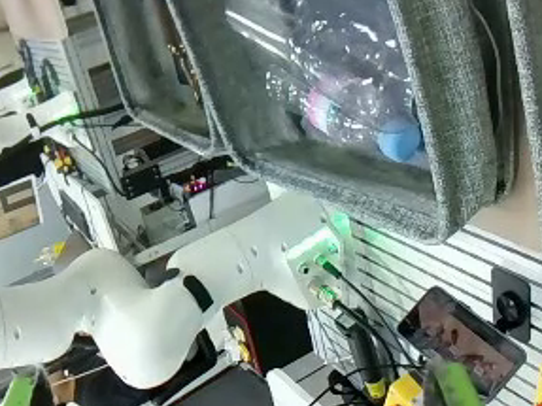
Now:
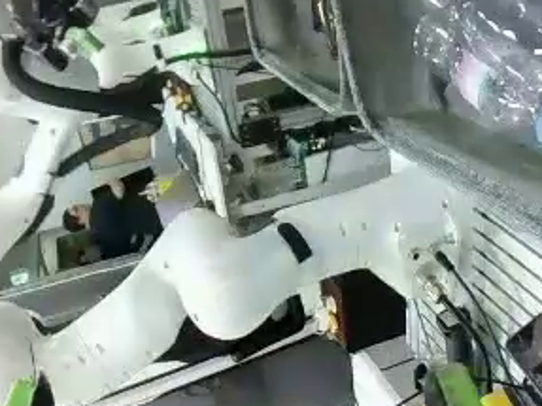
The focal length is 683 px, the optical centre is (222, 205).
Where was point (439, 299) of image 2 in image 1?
[334, 305]
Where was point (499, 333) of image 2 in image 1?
[393, 323]
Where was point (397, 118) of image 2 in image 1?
[263, 151]
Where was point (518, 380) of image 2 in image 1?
[416, 360]
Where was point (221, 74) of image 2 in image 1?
[97, 132]
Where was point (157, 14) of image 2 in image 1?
[25, 83]
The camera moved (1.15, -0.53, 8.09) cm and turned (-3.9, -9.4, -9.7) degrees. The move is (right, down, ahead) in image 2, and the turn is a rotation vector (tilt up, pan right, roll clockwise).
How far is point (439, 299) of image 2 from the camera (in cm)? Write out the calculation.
Match in image 1: (334, 305)
Lens distortion: too large to triangulate
Estimated depth ≈ 90.8 cm
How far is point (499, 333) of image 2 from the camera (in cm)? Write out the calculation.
Match in image 1: (393, 323)
Lens distortion: too large to triangulate
Estimated depth ≈ 85.6 cm
